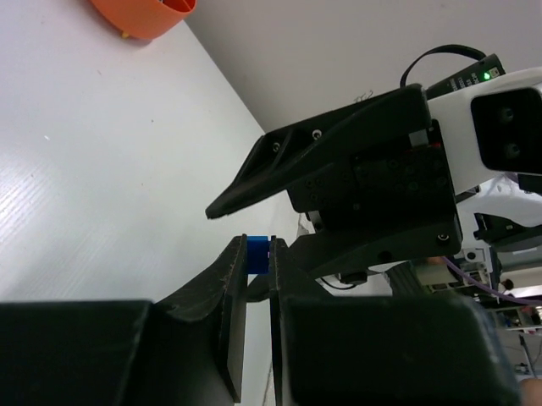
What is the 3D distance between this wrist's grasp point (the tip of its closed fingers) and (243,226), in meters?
0.450

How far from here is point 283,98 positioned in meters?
0.776

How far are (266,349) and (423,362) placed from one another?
56.6 cm

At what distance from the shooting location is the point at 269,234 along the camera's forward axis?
661 millimetres

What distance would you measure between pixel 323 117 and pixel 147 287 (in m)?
0.317

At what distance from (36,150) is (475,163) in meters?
0.393

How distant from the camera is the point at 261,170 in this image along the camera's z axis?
195 mm

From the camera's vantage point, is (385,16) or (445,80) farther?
(385,16)

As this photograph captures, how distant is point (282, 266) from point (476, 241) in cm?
47.5

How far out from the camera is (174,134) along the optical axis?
521 mm

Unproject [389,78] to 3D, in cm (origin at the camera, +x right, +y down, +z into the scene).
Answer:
(24.7, -26.7, 70.3)

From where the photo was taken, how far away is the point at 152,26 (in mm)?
469

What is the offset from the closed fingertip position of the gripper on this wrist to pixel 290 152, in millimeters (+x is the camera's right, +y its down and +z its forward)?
(17, -48, 47)

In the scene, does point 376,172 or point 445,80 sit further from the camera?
point 445,80

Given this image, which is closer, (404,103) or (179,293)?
(179,293)

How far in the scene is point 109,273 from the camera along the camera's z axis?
1.206 ft

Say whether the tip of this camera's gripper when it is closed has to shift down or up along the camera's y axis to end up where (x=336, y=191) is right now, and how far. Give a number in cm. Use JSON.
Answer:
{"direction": "up", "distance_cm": 2.6}

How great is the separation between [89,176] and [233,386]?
0.361m

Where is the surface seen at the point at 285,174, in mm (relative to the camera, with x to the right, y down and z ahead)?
(6, -15, 168)

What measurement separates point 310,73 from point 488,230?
471mm

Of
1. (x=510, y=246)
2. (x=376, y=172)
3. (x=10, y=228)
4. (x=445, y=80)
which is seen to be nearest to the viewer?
(x=376, y=172)

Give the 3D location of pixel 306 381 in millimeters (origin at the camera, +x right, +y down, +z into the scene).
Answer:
(3, 18, 34)

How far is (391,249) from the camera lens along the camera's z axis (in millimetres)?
186

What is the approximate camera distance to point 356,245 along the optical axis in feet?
0.608

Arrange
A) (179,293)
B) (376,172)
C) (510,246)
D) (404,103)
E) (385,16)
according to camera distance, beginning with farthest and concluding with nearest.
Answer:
(385,16), (510,246), (376,172), (404,103), (179,293)

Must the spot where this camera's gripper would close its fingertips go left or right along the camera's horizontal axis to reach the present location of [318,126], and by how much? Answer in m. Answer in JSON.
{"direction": "right", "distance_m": 0.033}

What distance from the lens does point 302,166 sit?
17.0cm
